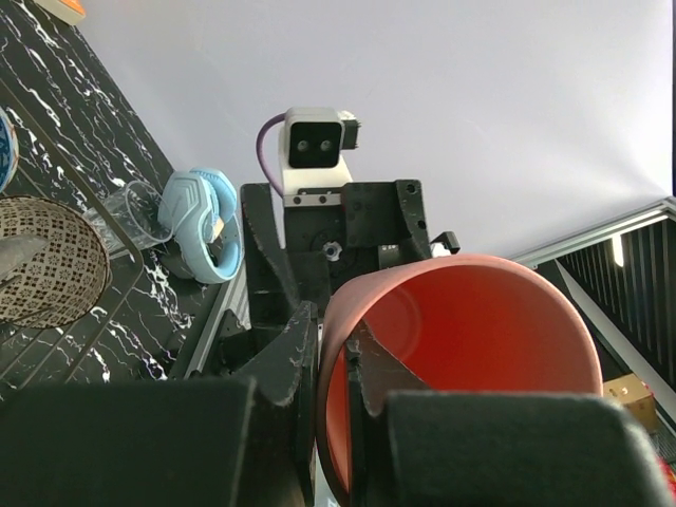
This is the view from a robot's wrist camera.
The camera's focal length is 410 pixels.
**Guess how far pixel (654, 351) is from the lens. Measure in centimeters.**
385.6 centimeters or so.

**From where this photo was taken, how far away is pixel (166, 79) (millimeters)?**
The depth is 758 millimeters.

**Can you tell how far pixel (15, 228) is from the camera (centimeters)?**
Close to 35.3 centimeters.

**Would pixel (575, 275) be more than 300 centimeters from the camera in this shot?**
Yes

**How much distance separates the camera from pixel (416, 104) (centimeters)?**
It's about 80.7 centimeters away.

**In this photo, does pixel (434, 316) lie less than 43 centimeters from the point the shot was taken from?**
Yes

